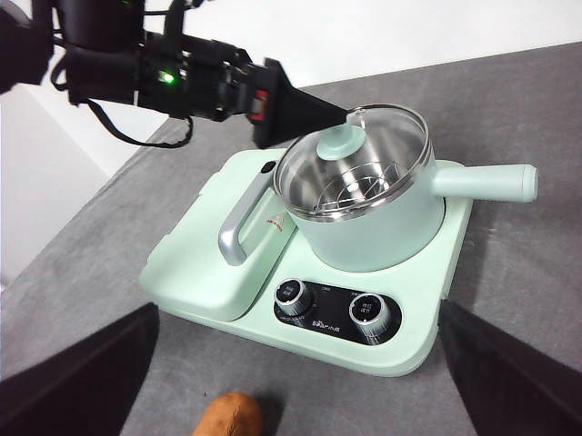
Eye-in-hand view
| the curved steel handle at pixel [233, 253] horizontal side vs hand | left |
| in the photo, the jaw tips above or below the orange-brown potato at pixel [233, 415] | above |
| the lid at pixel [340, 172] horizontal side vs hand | right |
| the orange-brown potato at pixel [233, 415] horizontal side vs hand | left |
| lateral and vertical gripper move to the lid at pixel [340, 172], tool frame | right by 1.6 inches; down by 1.3 inches |
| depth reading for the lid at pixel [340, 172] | 15.9 inches |
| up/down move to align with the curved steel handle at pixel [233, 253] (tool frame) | down by 4.9 inches |
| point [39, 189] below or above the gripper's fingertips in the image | above |
